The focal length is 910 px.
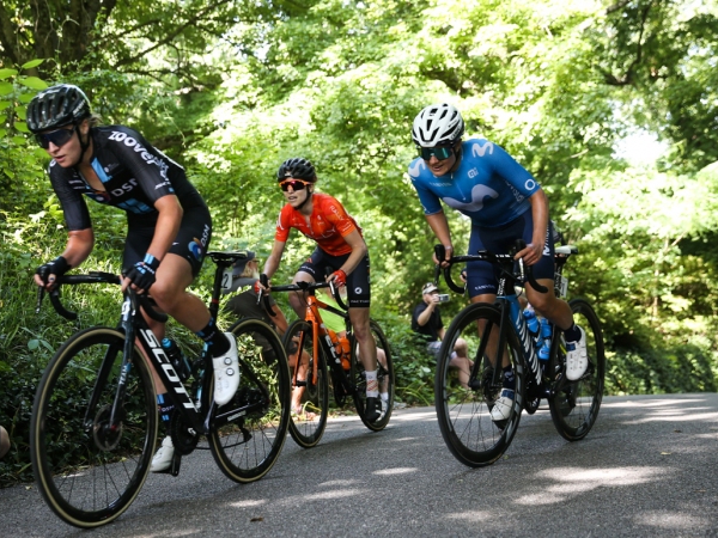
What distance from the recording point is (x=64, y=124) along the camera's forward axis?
4251mm

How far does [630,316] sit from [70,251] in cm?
1891

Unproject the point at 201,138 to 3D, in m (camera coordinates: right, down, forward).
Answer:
(-3.28, -2.73, 18.99)

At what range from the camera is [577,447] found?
588 cm

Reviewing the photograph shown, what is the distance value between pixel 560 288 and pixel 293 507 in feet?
9.57

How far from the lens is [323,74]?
19193mm

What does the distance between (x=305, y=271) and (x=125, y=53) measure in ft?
46.3

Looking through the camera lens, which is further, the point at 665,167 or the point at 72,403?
the point at 665,167

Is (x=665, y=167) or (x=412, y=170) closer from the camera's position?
(x=412, y=170)

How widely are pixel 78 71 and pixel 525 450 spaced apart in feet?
37.7

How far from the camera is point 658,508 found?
4011 mm

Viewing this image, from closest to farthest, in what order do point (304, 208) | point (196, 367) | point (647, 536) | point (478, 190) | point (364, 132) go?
point (647, 536)
point (196, 367)
point (478, 190)
point (304, 208)
point (364, 132)

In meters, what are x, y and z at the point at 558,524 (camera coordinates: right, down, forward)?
(0.84, 1.08, 3.83)

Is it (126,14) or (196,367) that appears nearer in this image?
(196,367)

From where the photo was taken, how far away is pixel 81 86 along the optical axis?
1456 centimetres

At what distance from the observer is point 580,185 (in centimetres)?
2065

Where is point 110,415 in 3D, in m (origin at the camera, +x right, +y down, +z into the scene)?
(-1.14, 0.67, 4.18)

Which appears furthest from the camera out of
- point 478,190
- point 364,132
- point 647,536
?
point 364,132

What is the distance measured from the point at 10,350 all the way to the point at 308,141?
12128 mm

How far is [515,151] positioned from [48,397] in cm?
1705

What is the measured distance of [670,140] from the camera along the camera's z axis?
2303cm

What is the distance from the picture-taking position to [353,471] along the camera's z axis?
5.38 meters

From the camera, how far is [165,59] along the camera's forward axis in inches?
891
